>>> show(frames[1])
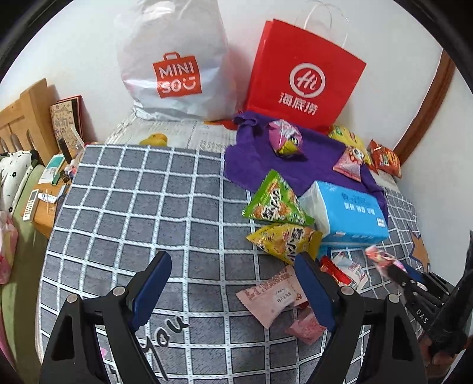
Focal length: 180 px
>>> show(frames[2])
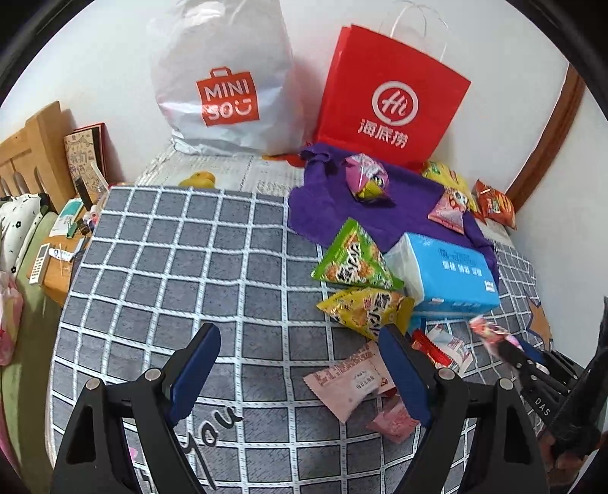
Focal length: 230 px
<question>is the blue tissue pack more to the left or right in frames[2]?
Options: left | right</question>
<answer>right</answer>
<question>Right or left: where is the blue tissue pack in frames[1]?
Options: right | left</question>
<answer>right</answer>
